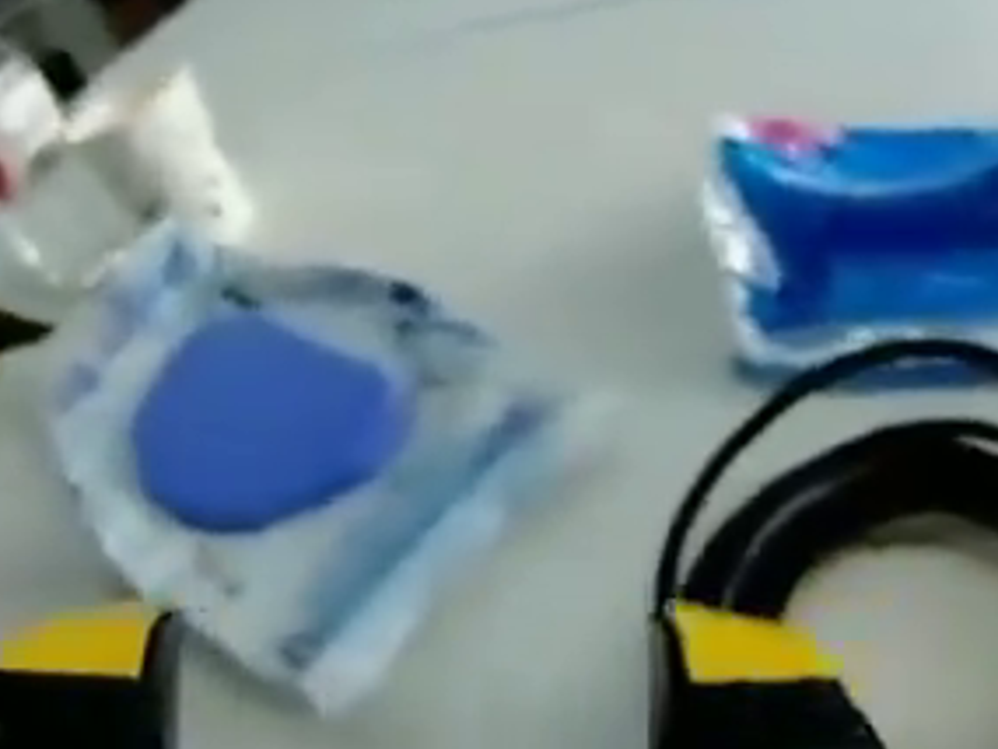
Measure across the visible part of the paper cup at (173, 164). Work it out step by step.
Physical size ≈ 5.3 cm
Opposite edges: (112, 192), (218, 144)
Size in pixels = √((218 − 112)² + (192 − 144)²) = 116 px
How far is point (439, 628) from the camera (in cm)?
16.1
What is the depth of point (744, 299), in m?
0.18
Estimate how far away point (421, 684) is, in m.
0.15
